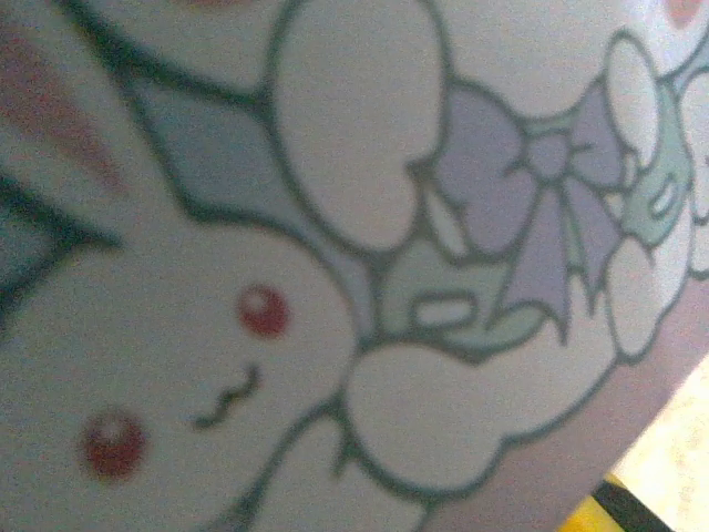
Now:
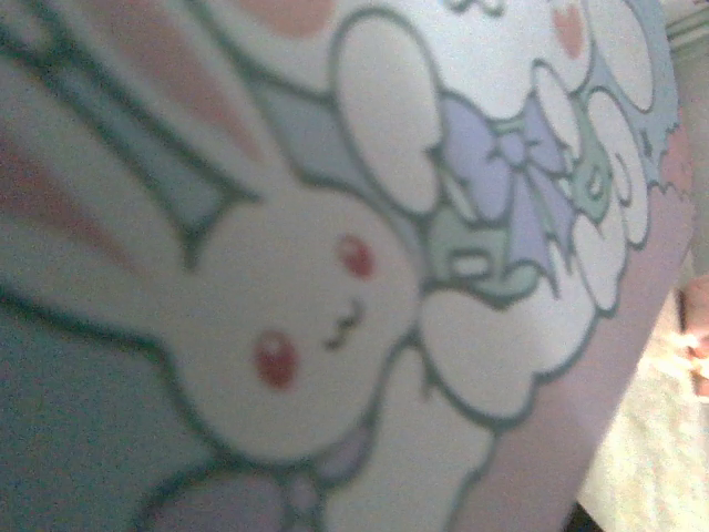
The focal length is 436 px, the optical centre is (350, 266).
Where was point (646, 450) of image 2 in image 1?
[678, 483]
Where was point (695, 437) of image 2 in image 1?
out of view
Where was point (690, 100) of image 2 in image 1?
out of view
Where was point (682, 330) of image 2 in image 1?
out of view
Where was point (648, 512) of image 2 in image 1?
out of view
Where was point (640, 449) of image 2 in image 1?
[672, 481]
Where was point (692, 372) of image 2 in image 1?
out of view
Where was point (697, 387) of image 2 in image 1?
out of view
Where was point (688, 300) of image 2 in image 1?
out of view
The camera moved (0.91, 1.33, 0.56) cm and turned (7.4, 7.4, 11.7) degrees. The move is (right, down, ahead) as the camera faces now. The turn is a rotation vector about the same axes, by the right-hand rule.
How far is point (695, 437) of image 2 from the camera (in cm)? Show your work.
In image 1: out of view, so can't triangulate
Depth by eye ≈ 37.7 cm
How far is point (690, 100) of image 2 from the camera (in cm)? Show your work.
In image 1: out of view, so can't triangulate
Depth by eye ≈ 56.2 cm
